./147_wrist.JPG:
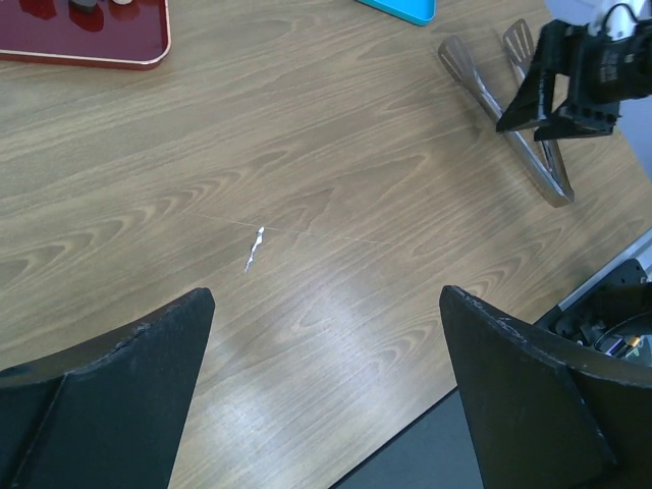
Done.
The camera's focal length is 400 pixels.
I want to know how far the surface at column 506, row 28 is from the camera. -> Roughly 59.5 cm from the viewpoint.
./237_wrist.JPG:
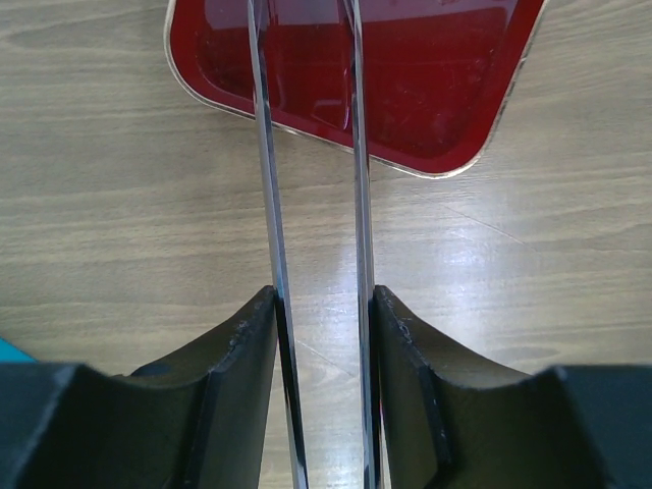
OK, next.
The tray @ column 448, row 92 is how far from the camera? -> I'd say 20.8 cm.
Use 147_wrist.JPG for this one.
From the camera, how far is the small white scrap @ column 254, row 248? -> 38.5 cm or so.
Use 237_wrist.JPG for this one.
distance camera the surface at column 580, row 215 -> Maybe 23.0 cm.
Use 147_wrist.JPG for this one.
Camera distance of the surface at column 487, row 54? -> 56.5 cm, roughly.
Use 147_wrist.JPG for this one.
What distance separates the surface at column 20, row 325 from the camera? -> Maybe 30.8 cm.
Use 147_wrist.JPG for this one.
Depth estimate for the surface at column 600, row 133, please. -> The surface at column 600, row 133 sits about 39.8 cm away.
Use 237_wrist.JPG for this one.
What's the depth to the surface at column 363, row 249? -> The depth is 23.4 cm.
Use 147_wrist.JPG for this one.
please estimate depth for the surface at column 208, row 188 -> It's 38.3 cm away.
